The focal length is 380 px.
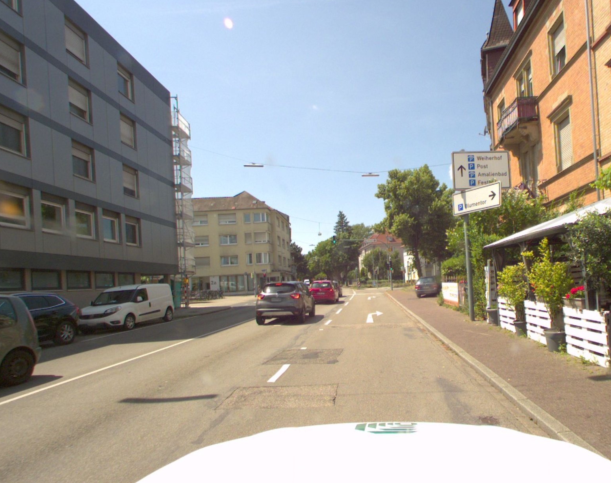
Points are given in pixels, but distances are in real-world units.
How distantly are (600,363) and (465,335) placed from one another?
407 cm

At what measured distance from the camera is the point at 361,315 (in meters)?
16.3

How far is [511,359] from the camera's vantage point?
19.4 feet

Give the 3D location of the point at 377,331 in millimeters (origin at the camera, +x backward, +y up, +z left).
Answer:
(-10911, -2612, -2188)

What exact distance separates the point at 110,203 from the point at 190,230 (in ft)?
28.0

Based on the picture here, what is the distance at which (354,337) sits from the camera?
10.0m

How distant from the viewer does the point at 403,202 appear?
3540cm

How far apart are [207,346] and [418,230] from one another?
29505mm

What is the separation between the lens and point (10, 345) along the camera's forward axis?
7354mm

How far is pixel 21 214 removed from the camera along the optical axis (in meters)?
17.2

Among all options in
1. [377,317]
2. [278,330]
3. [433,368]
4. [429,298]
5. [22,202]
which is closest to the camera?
[433,368]

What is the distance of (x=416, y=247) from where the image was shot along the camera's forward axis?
3720cm

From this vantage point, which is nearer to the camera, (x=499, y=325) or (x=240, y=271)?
(x=499, y=325)

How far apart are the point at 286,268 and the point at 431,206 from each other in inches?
1401

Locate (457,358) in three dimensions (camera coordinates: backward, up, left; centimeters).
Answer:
(-674, -220, -291)

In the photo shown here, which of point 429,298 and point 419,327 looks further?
point 429,298

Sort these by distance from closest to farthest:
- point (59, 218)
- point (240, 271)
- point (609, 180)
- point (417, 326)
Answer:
1. point (609, 180)
2. point (417, 326)
3. point (59, 218)
4. point (240, 271)

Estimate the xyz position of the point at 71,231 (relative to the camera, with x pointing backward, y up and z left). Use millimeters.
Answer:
(-19149, 290, 9819)

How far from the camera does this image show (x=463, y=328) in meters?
9.83

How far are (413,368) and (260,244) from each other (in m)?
51.5

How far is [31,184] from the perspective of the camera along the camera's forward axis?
57.2ft

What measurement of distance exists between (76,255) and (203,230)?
128 feet

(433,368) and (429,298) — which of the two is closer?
(433,368)
